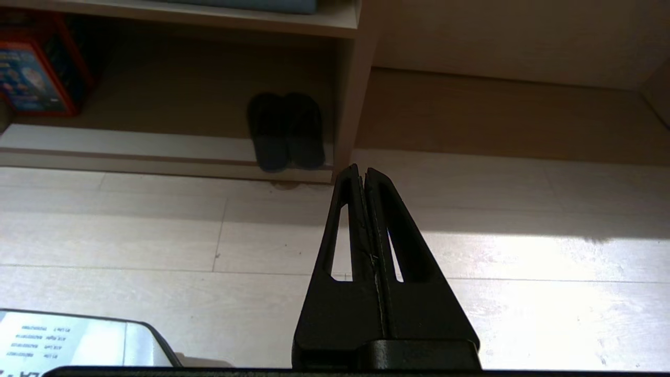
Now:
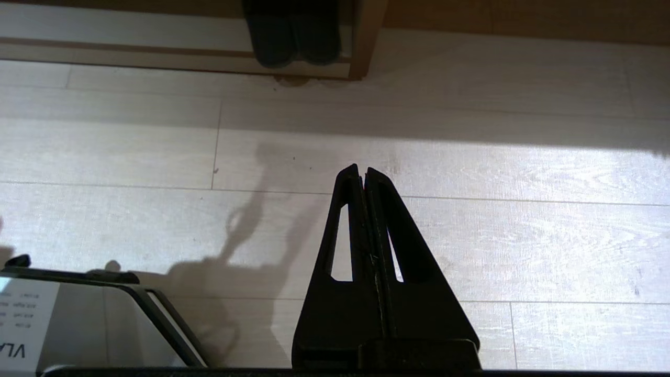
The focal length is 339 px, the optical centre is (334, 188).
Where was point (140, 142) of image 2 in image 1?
[153, 232]
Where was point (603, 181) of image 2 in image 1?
[550, 262]
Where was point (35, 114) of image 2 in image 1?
[67, 210]
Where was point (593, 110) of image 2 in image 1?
[529, 206]
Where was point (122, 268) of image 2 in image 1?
hidden
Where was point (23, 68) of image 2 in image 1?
[66, 175]
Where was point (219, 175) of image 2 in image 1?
[220, 259]
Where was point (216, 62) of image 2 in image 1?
[226, 170]
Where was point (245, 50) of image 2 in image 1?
[250, 160]
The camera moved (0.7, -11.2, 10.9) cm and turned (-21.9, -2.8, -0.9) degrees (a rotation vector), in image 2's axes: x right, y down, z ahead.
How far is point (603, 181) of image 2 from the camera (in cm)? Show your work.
Match in image 1: (550, 262)
Lens distortion: small
With the camera's turn undone = (550, 262) rotated by (21.9, 2.8, 0.9) degrees = (571, 135)
Shift in y = 135 − 181 = -46 px
Pixels from centre = 135 − 188 = -53 px
Depth = (focal length × move down − pixels from centre × move ahead) / shift = (339 × (-11.2) − (-53) × 10.9) / (-46) = (-3796.8 − (-577.7)) / (-46) = -3219.1 / (-46) = 70.0 cm
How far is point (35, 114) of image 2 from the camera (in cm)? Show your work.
Match in image 1: (67, 210)
Lens distortion: small
With the camera's turn undone = (67, 210) rotated by (21.9, 2.8, 0.9) degrees = (81, 74)
Shift in x = 81 − 35 = 46 px
Pixels from centre = 81 − 334 = -253 px
Depth = (focal length × move right − pixels from centre × move ahead) / shift = (339 × 0.7 − (-253) × 10.9) / 46 = (237.3 − (-2757.7)) / 46 = 2995 / 46 = 65.1 cm
